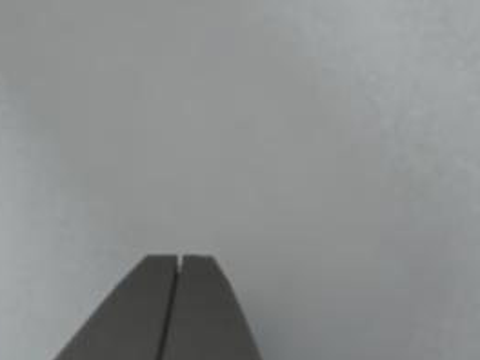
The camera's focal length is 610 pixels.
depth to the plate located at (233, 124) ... 137 mm
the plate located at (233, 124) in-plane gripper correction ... right by 8 mm and up by 10 mm
